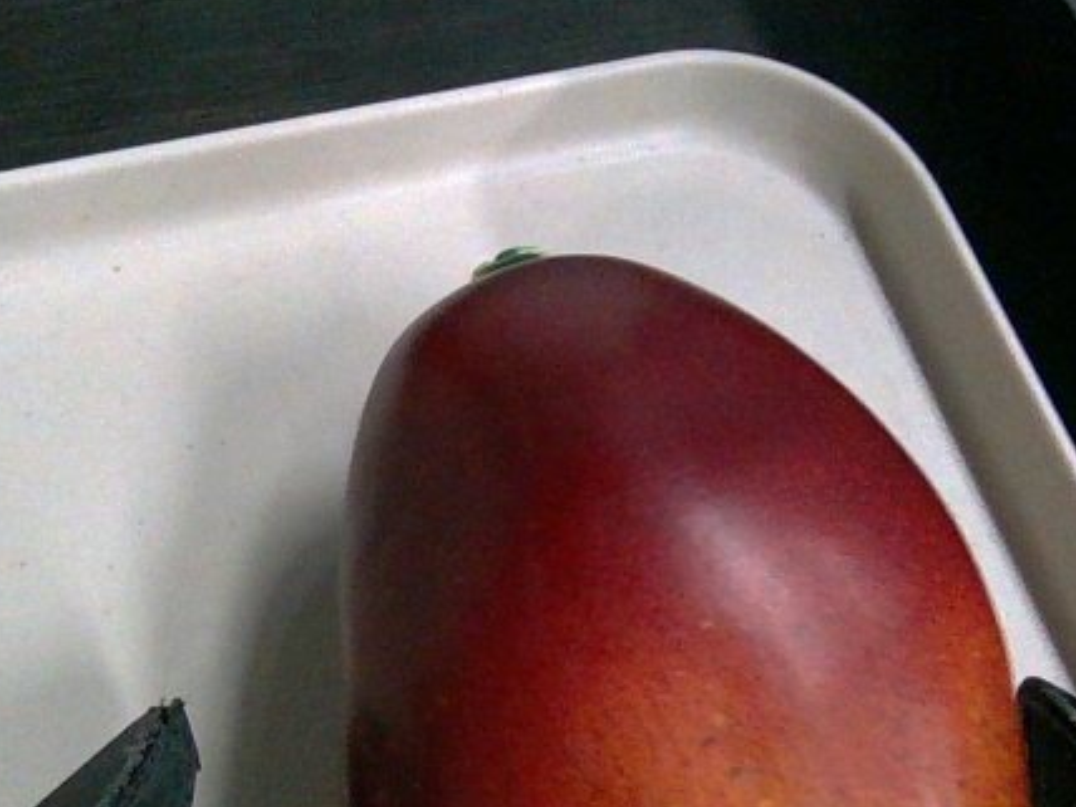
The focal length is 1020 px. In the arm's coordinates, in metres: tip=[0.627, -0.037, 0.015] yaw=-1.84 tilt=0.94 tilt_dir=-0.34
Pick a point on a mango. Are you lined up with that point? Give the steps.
Mango: at (687, 715)
Spot straight below the gripper: (593, 713)
Error right in the image: about 0.002 m
Error up in the image: about -0.006 m
Image right, in the arm's axes = (cos(yaw), sin(yaw)) = (cos(-1.84), sin(-1.84)) = (-0.266, -0.964)
Image up, in the arm's axes = (-sin(yaw), cos(yaw)) = (0.964, -0.266)
Move = error right * image right + error up * image up = 0.002 * (-0.266, -0.964) + (-0.006) * (0.964, -0.266) = (-0.006, 0.000) m
New position = tip + move = (0.627, -0.037) + (-0.006, 0.000) = (0.621, -0.037) m
Distance to move = sqrt((-0.006)^2 + 0.000^2) = 0.006 m
Lined up (within 0.02 m)? 0.006 < 0.02, so yes
